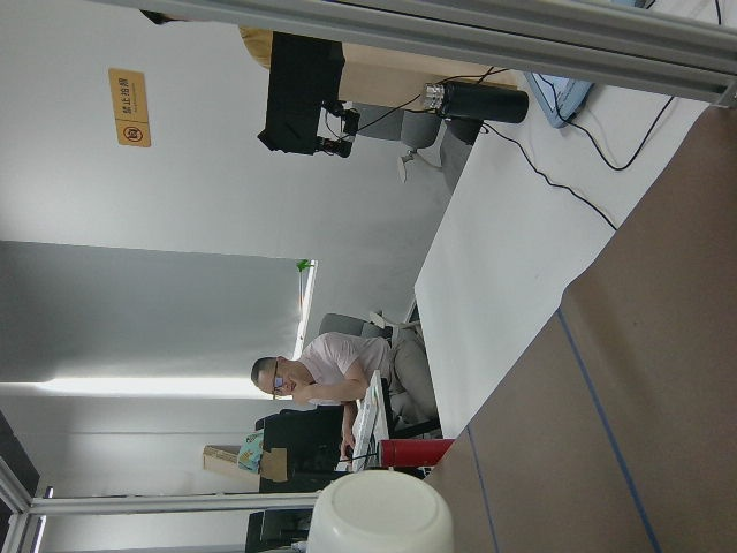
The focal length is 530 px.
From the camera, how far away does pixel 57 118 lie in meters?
2.524

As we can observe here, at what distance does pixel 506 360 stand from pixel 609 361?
0.490 metres

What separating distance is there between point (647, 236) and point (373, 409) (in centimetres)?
180.1

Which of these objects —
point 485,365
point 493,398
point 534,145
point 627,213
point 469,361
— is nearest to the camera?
point 627,213

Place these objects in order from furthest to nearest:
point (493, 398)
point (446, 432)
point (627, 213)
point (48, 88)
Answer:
1. point (48, 88)
2. point (446, 432)
3. point (493, 398)
4. point (627, 213)

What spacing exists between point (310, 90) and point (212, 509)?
39.20 inches

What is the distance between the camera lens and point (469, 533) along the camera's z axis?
1.060 metres

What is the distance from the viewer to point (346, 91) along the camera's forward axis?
1.158 m

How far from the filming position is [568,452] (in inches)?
30.02

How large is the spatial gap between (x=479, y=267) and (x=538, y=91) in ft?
1.481

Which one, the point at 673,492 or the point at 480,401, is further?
the point at 480,401

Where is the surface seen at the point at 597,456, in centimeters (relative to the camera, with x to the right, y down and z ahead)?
(29.9, 24.0, 70.0)

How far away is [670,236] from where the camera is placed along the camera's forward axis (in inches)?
23.50

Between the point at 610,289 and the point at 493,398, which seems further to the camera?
the point at 493,398

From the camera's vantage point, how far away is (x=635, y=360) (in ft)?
2.103

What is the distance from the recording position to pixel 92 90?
2.445 metres

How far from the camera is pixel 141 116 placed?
2564 millimetres

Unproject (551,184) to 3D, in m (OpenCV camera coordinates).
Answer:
(0.351, -0.174, 1.033)

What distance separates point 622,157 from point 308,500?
1.023 m

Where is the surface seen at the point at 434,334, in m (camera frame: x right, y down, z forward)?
(0.196, 0.181, 1.612)

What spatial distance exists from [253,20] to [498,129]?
952 millimetres

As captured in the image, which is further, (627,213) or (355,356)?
(355,356)

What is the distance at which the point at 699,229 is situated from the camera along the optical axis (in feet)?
1.833
